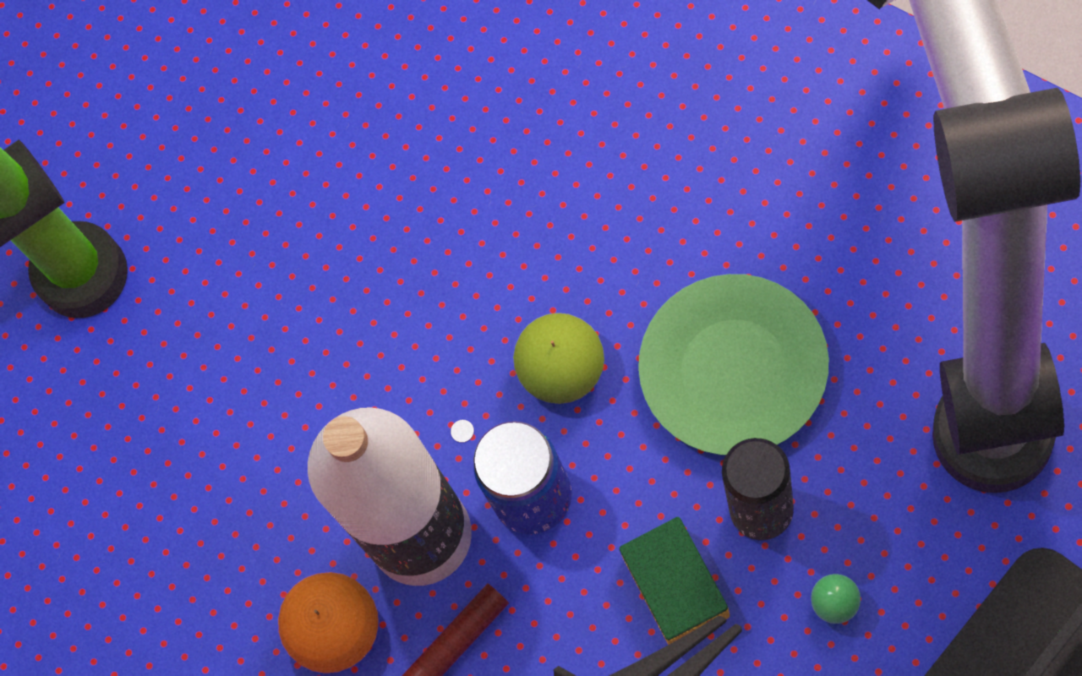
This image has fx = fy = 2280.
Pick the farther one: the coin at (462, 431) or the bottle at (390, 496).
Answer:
the coin
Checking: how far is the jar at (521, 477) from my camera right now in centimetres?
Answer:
approx. 180 cm
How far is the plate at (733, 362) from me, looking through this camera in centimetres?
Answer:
approx. 193 cm
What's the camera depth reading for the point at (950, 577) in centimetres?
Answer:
approx. 186 cm
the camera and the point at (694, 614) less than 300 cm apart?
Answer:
yes
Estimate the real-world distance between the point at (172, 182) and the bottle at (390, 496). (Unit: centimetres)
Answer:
approx. 51 cm
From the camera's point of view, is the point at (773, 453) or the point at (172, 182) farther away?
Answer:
the point at (172, 182)
